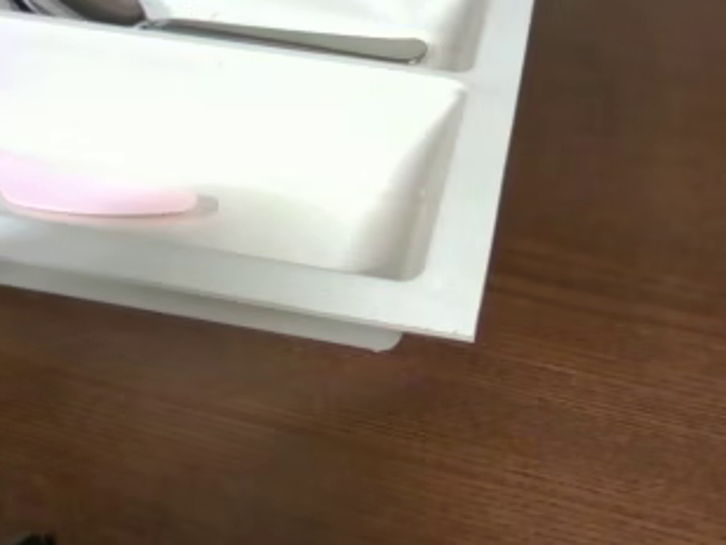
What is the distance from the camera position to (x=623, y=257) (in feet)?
0.927

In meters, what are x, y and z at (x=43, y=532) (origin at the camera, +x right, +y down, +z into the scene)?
(-0.091, 0.074, 0.222)

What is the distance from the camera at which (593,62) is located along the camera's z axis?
358mm

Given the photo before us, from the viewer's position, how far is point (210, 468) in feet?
0.762

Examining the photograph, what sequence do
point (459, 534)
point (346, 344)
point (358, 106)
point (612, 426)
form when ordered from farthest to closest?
1. point (358, 106)
2. point (346, 344)
3. point (612, 426)
4. point (459, 534)

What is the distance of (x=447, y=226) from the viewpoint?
0.220 metres

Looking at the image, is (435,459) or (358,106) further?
(358,106)

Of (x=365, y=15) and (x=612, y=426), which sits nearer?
(x=612, y=426)

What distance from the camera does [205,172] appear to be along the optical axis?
0.303 metres

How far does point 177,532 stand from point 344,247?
113 millimetres

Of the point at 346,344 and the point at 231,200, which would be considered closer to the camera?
the point at 346,344

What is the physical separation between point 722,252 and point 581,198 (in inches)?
2.27

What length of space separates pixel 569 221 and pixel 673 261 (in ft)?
0.137

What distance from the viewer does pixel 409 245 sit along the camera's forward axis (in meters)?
0.270

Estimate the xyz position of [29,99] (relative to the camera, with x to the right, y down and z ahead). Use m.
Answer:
(-0.132, -0.068, 0.315)

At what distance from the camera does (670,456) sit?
23.1cm

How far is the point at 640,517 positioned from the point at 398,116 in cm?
16.1

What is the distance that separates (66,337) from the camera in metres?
0.264

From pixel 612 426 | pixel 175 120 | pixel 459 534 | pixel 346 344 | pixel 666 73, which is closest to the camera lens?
pixel 459 534

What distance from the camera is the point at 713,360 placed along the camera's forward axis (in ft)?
0.830

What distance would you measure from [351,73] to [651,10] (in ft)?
0.651

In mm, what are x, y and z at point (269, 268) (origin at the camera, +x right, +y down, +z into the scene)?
(-25, -1, 212)

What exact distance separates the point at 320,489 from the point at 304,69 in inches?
5.83
